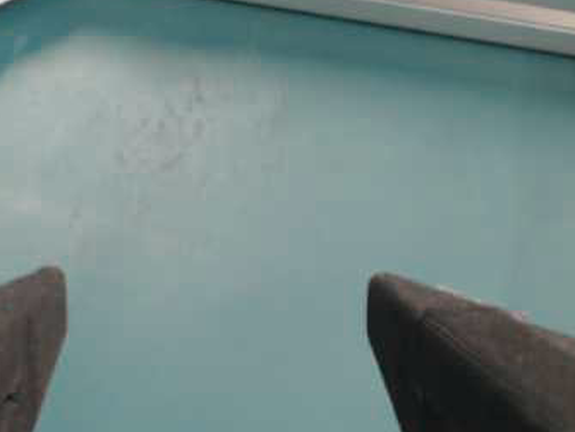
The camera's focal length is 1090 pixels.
Estimate depth: the spot at (43, 280). No need to be exact.
Approximately 0.15 m

checking depth order, the spot at (265, 237) or the spot at (12, 403) nearer the camera?
The spot at (12, 403)

If I drew a straight line from the spot at (265, 237) to the spot at (48, 408), how long would it be? No need to be exact.
Approximately 0.08 m

the depth at the spot at (91, 2)? No need to be exact.
Approximately 0.34 m

What's the camera's distance to the spot at (282, 246)? No need to be exact.
Approximately 0.30 m

Next: the spot at (48, 408) or the spot at (33, 102), which is closer to the camera?
The spot at (48, 408)

